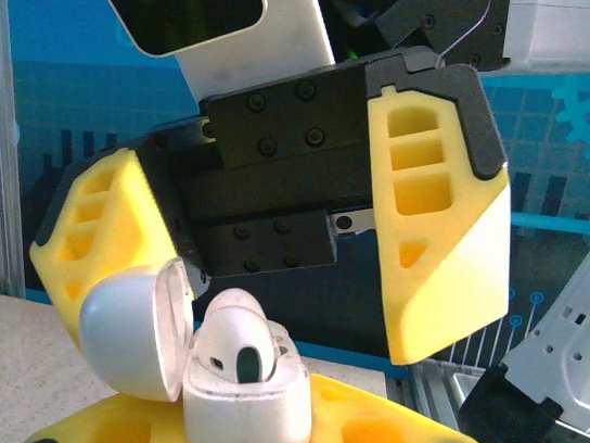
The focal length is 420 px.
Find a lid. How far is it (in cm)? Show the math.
Location: (136, 316)
Endpoints: (136, 267), (136, 396)
Apparent span = 396 - 267 = 129 px
Physical span ≈ 2.0 cm
Distance = focal length × physical span / apparent span = 420 × 2.0 / 129 = 6.5 cm
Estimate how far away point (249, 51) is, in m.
0.129
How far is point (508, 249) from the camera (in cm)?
8.3
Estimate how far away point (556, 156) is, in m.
0.547
